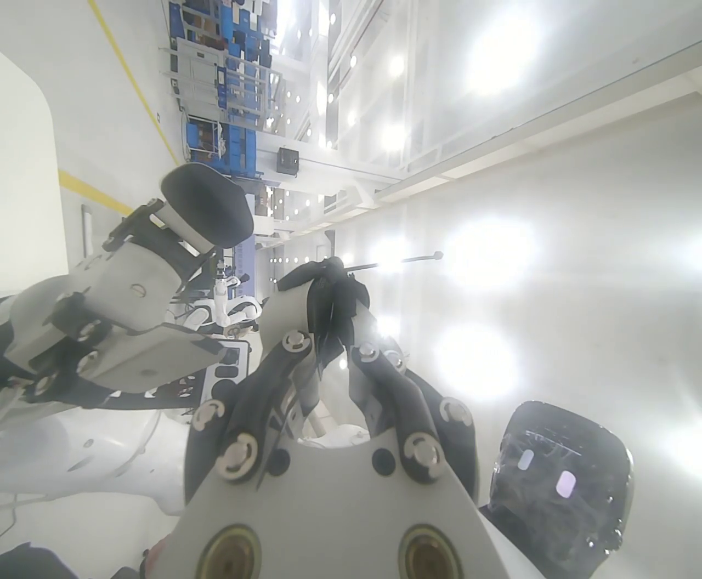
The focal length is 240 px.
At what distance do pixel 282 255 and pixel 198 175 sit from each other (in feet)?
23.67

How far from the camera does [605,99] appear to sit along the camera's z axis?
99.39 inches

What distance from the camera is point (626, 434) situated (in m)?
2.60

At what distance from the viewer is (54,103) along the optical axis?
149.8cm

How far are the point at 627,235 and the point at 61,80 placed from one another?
5017 millimetres

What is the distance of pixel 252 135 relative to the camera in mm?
4837

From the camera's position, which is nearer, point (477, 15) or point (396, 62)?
point (477, 15)

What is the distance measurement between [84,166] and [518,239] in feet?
15.48

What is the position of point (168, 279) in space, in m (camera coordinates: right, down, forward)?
(-0.110, -0.005, 0.158)

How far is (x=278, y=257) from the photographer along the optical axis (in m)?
7.08

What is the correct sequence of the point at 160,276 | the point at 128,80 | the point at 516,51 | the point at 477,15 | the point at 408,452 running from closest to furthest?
the point at 408,452
the point at 160,276
the point at 128,80
the point at 516,51
the point at 477,15

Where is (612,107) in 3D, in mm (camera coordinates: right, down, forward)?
(2840, -1862, 2524)

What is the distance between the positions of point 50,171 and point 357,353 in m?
0.73

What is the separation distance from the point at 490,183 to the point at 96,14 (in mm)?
4696

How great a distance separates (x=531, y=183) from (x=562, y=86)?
3.486 ft

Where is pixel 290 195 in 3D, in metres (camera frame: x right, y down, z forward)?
(-1.306, -2.547, 6.735)

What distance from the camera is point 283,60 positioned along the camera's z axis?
5133mm

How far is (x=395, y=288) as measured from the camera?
17.384 ft

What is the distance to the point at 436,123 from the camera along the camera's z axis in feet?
14.12

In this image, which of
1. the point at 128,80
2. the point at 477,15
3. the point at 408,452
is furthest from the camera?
the point at 477,15

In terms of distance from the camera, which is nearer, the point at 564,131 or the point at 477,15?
the point at 564,131

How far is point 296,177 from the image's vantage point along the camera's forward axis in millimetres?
5585

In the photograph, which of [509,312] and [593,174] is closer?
[593,174]
